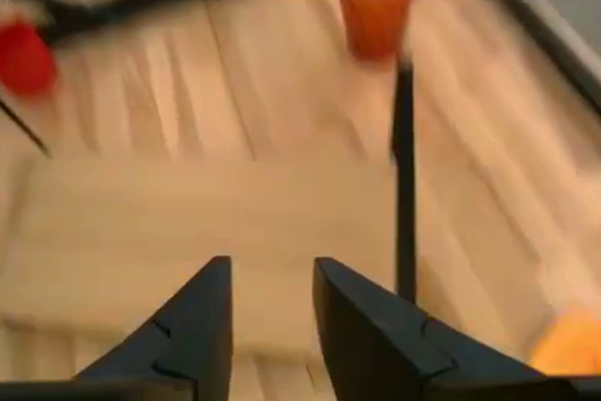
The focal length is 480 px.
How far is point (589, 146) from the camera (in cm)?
47.9
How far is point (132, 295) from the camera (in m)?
0.462
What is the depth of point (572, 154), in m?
0.479
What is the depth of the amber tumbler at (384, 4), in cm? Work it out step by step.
Actual span ≈ 7.4 cm
Endpoints: (341, 4), (409, 4)
Span in pixels = 409 − 341 = 68 px
Depth = focal length × actual span ÷ span in pixels = 480 × 7.4 ÷ 68 = 52.2 cm
